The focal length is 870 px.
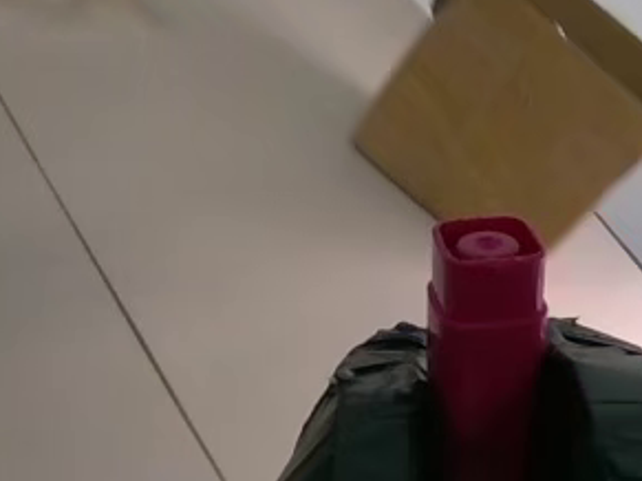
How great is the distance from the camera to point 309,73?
0.561 metres

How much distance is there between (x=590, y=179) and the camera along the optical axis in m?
0.481

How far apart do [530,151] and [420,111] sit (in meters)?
0.068

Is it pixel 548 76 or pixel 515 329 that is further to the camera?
pixel 548 76

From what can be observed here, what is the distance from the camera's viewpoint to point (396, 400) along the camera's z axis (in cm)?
7.8

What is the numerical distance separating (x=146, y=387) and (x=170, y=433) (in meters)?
0.022

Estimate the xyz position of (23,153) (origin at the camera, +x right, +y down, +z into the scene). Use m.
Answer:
(-0.132, -0.038, 0.399)

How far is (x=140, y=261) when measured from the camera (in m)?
0.389

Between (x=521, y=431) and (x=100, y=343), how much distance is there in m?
0.292

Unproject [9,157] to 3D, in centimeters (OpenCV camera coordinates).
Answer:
(-13.6, -3.6, 39.4)

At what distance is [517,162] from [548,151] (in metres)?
0.019

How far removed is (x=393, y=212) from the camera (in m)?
0.511

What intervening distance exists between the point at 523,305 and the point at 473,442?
0.014 m

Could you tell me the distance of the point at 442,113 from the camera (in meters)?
0.500

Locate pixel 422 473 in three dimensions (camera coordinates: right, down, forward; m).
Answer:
(0.008, 0.019, 0.070)

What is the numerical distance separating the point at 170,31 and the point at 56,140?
0.428ft

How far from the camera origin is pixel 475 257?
0.264 feet

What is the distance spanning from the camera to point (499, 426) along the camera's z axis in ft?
0.264

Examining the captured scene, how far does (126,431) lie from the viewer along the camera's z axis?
33.2 cm
